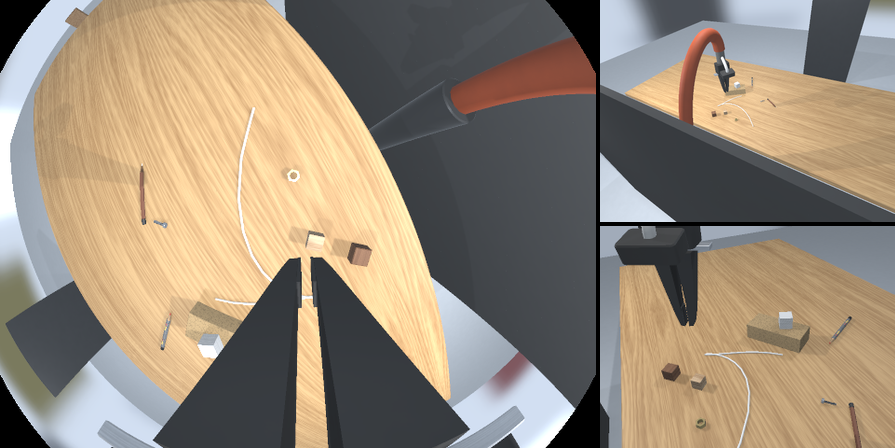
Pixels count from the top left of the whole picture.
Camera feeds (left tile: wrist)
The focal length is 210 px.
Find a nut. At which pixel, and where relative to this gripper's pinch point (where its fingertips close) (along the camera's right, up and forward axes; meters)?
[291, 172], offset (-0.015, 0.100, 0.149)

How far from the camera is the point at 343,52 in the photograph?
0.688 m

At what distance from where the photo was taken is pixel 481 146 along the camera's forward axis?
37.5 cm

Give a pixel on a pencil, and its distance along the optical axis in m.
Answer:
(142, 195), 0.287 m

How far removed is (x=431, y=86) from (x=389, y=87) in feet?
0.726

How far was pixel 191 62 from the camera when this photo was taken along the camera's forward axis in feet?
0.813

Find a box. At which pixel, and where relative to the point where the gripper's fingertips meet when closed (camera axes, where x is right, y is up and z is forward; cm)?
[211,323], offset (-15.0, -13.6, 16.4)

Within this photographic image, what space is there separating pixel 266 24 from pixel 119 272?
0.561m

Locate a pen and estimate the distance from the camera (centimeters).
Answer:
[166,332], 34.2 centimeters

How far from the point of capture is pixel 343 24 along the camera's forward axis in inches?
20.99

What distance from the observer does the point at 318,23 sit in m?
0.642

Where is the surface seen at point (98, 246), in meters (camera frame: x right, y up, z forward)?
(-0.451, -0.049, 0.312)

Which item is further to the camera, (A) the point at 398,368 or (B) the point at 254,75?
(B) the point at 254,75

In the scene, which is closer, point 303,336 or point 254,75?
point 254,75

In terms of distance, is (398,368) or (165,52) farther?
(165,52)

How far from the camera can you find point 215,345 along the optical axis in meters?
0.281

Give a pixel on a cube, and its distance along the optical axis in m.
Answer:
(359, 253), 0.288 m

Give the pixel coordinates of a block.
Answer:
(315, 240)

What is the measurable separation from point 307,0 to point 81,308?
9.061 ft

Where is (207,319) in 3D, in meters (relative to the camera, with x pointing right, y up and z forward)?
(-0.151, -0.161, 0.302)

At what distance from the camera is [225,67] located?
0.253 m

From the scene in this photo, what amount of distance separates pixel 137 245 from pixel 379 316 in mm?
478

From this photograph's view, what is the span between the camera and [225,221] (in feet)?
0.997
